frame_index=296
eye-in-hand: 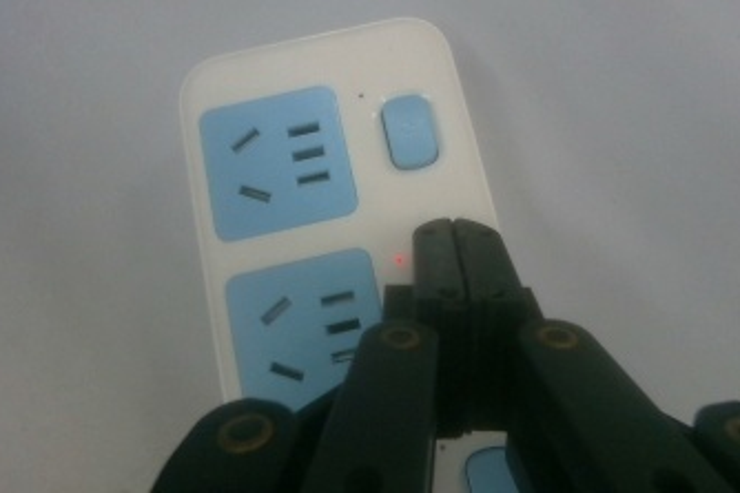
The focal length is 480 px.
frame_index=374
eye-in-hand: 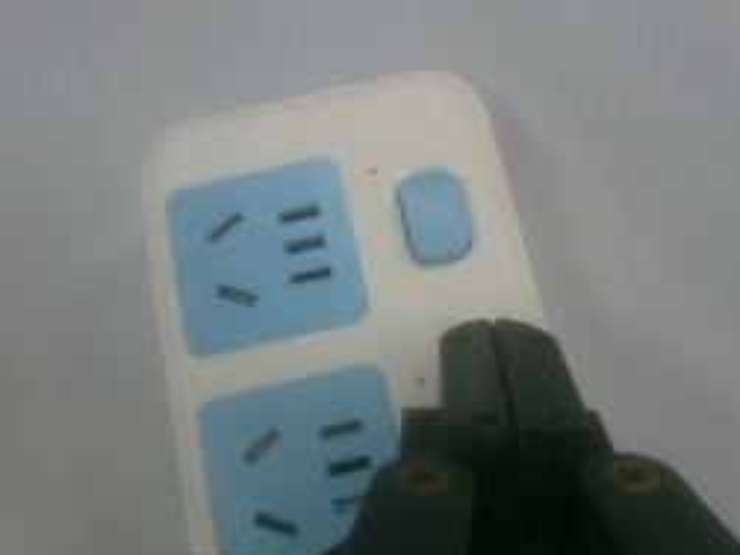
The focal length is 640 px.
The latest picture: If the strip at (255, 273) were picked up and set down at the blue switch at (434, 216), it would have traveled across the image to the right.
